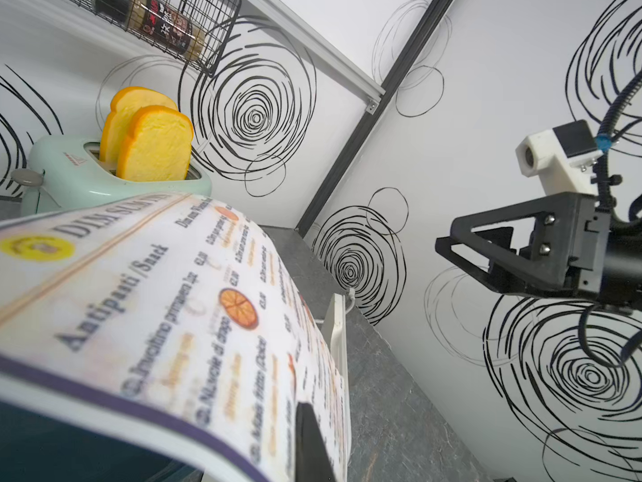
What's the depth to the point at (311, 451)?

The camera is 0.071 meters from the point at (311, 451).

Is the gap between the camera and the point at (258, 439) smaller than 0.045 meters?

No.

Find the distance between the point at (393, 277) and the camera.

The point at (393, 277) sits about 0.784 meters away.

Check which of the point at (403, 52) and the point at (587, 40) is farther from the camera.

The farther one is the point at (403, 52).

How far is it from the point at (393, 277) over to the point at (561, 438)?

The distance is about 0.403 meters.

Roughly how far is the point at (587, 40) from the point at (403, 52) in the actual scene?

~0.339 meters

